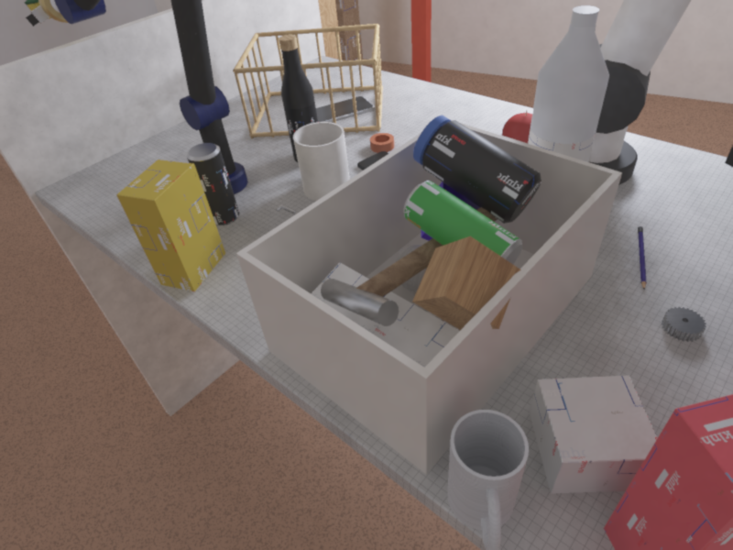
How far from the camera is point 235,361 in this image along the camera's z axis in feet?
5.57

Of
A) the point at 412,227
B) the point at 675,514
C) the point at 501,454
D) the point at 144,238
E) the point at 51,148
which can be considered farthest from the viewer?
the point at 51,148

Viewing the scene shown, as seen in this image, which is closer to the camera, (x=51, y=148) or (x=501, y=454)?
(x=501, y=454)

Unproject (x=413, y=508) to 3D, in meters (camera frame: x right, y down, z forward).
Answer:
(0.121, 0.600, 1.310)

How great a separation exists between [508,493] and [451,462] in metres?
0.05

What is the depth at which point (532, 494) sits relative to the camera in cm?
50.8

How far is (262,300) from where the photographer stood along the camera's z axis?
0.58 m

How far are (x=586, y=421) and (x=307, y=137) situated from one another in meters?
0.65

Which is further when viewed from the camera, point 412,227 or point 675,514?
point 412,227

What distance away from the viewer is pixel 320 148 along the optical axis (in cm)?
84.2

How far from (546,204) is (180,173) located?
50.3 centimetres

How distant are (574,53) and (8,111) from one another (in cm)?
96.1

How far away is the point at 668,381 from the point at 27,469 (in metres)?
1.67

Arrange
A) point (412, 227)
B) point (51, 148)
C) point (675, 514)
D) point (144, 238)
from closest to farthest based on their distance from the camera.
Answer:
point (675, 514) < point (144, 238) < point (412, 227) < point (51, 148)

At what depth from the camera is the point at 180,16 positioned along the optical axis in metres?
0.73

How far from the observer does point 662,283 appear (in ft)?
2.30

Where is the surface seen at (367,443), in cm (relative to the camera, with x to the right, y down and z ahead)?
(0.2, 18.6, 56.4)

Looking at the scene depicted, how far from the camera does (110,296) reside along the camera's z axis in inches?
49.04

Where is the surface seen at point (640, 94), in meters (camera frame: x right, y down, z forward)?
(0.406, -0.267, 0.756)

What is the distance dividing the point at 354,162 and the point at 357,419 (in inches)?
22.49

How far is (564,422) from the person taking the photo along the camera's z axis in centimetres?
49.2

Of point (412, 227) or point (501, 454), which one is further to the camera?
point (412, 227)

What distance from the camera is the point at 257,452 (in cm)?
146.0
